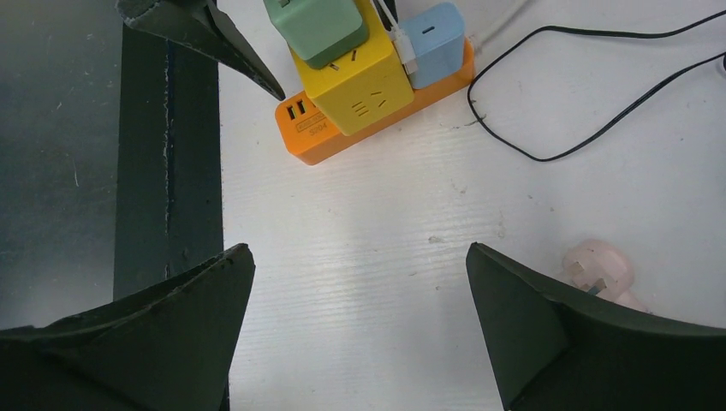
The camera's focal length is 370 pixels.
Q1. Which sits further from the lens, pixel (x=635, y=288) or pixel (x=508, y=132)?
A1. pixel (x=508, y=132)

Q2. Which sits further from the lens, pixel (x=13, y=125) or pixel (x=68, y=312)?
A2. pixel (x=13, y=125)

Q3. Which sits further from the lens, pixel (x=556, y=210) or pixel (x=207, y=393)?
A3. pixel (x=556, y=210)

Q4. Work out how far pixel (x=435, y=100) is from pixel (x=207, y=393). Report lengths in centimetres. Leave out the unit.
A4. 25

